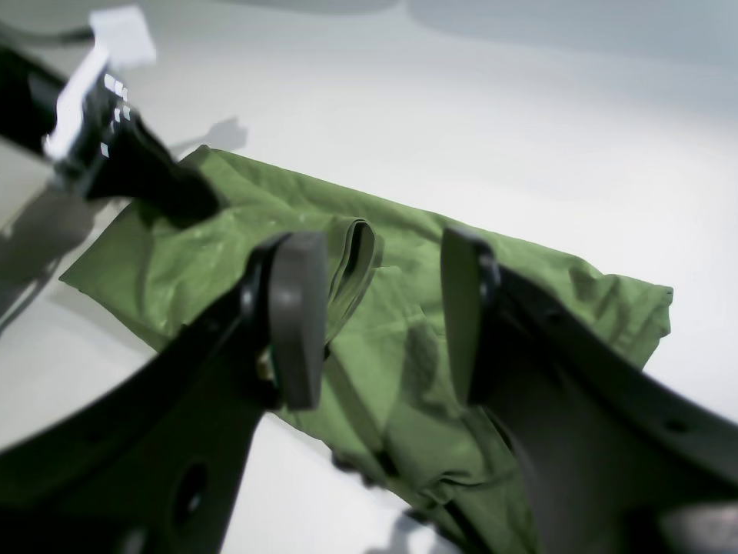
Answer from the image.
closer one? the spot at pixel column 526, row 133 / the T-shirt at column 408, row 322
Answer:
the T-shirt at column 408, row 322
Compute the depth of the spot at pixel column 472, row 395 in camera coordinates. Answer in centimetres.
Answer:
roughly 9.3 centimetres
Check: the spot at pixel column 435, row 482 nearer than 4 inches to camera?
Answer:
no
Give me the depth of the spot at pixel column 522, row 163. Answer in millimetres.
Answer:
roughly 362 millimetres
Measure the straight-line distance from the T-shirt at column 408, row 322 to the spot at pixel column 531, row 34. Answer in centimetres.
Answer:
roughly 33.4 centimetres
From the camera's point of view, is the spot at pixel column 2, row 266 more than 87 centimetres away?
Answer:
no
